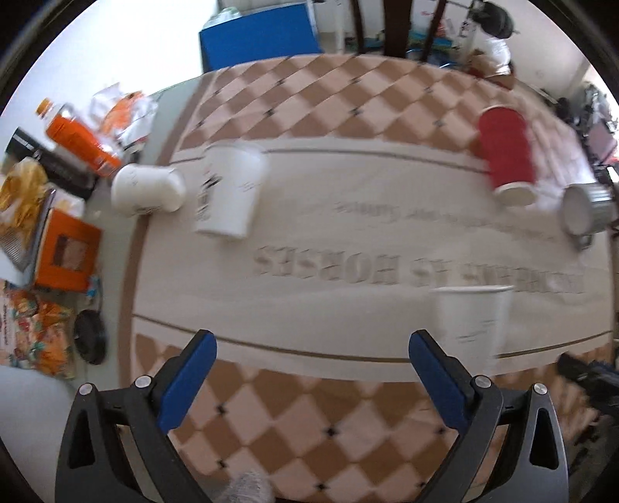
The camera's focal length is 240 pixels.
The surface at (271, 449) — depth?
20 centimetres
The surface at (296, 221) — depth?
25 centimetres
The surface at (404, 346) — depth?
21 centimetres
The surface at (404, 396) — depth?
20 centimetres
